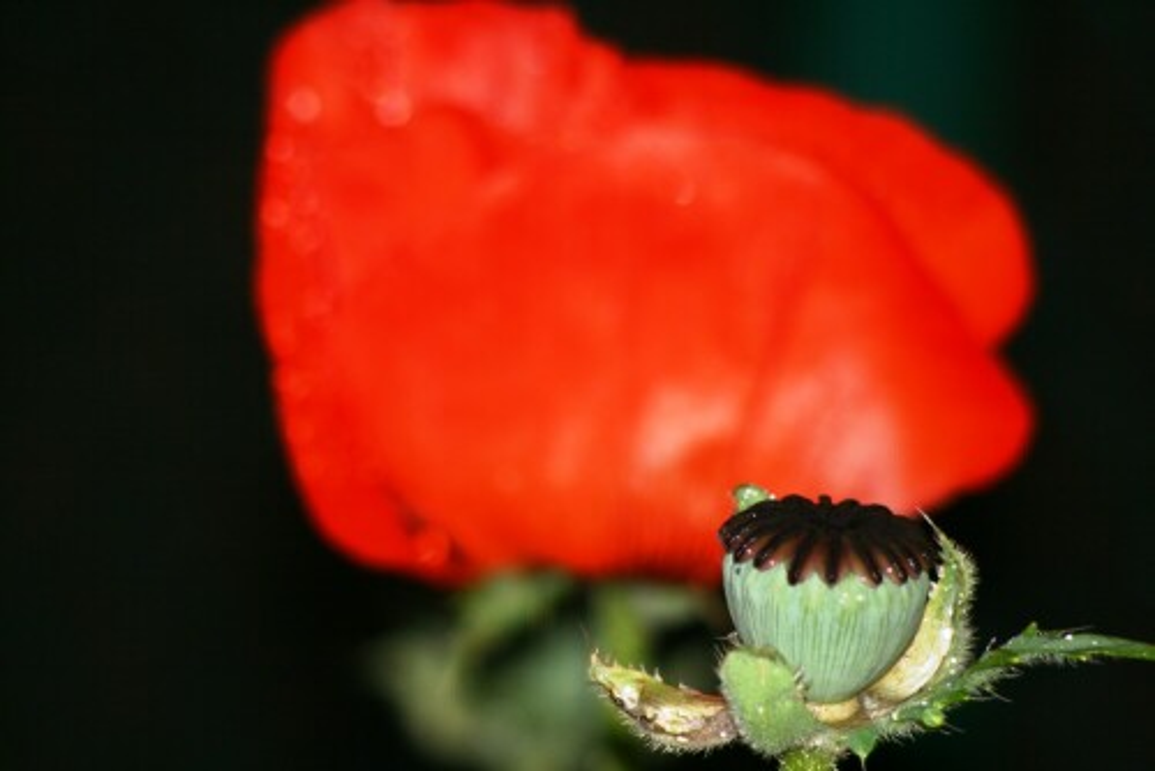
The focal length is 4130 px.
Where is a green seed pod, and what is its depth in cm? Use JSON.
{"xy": [828, 587], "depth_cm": 42.6}
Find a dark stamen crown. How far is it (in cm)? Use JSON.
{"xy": [830, 541], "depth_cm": 43.1}
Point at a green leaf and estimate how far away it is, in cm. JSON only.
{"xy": [768, 702], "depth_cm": 42.9}
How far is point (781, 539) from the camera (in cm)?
42.9
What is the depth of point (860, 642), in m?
0.430
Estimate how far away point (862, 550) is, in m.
0.430
